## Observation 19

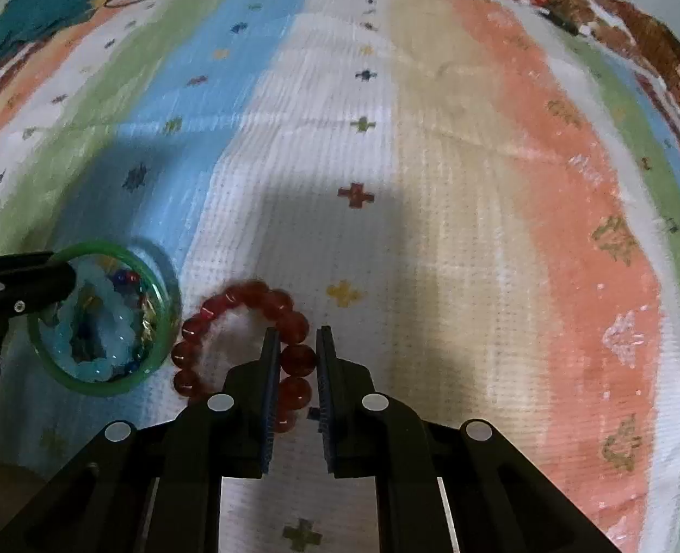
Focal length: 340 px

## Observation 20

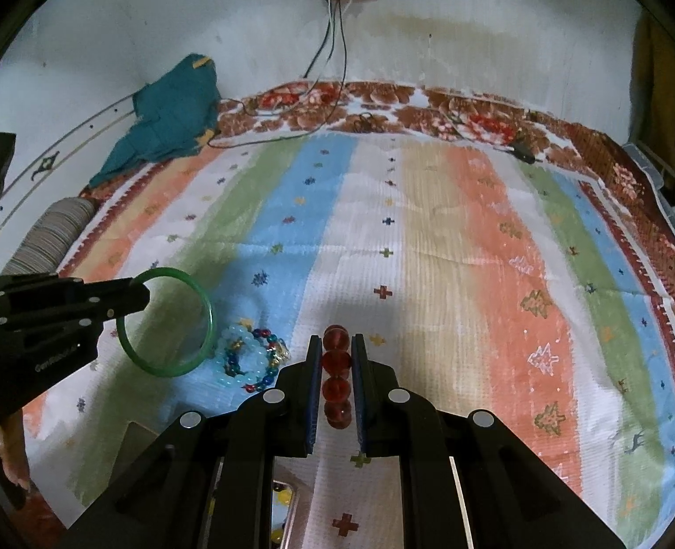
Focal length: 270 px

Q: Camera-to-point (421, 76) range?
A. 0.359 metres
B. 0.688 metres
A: B
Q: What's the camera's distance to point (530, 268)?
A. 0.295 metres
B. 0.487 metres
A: A
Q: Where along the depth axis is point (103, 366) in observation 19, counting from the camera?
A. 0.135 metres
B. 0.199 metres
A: A
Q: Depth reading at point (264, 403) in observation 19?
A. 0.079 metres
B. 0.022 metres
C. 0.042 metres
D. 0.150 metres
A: A
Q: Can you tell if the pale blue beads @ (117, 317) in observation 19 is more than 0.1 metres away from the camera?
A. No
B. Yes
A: B
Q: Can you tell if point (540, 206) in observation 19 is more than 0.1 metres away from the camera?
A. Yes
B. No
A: A
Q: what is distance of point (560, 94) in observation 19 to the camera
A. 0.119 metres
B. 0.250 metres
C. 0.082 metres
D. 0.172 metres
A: B
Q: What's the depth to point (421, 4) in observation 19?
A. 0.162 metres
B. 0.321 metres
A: B
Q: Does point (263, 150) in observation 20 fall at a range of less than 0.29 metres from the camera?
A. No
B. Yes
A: A
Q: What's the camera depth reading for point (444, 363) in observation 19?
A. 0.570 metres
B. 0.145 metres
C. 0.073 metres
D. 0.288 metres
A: B
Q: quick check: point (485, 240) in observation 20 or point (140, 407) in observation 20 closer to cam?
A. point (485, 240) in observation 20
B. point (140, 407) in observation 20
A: B
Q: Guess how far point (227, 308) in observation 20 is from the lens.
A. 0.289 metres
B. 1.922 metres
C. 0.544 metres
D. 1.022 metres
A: A
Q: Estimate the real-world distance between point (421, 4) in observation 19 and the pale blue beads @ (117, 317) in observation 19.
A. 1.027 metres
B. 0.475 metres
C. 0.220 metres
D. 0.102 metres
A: B
